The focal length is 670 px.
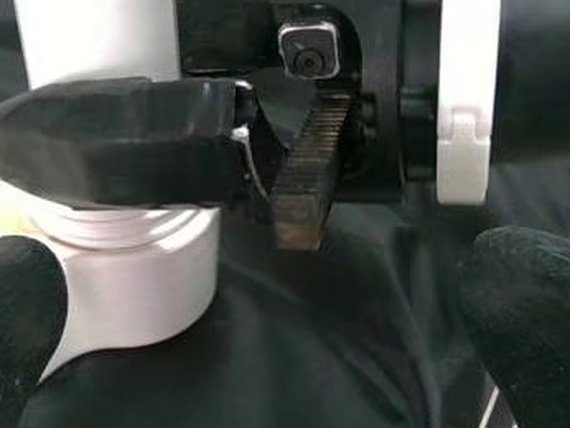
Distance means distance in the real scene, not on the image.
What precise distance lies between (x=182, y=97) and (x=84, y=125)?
19 mm

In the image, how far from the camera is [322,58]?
0.439 feet

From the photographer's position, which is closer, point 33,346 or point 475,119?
point 33,346

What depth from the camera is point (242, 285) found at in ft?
0.720

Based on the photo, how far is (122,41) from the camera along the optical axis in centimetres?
12.7

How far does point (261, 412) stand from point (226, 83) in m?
0.103

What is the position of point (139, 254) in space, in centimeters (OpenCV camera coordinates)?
(-3.5, 1.0, 15.5)

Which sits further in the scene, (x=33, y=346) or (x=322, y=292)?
(x=322, y=292)

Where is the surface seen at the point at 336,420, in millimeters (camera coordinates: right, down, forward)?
(14, 57, 185)

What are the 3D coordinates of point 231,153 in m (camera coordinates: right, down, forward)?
(-0.009, -0.010, 0.113)

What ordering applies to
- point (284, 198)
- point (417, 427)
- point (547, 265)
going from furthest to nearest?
point (417, 427) → point (284, 198) → point (547, 265)

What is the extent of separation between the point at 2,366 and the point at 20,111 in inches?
2.58

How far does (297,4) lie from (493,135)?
1.85 inches

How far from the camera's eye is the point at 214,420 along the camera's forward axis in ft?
0.589

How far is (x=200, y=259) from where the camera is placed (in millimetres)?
172

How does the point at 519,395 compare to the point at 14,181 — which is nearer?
the point at 519,395

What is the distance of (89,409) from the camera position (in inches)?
6.96

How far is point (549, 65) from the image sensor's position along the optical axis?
12.8 centimetres

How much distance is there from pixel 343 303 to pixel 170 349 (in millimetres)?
58

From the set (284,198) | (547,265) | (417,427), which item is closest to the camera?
(547,265)

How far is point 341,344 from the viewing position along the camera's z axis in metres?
0.204

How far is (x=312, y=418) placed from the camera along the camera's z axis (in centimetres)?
18.4
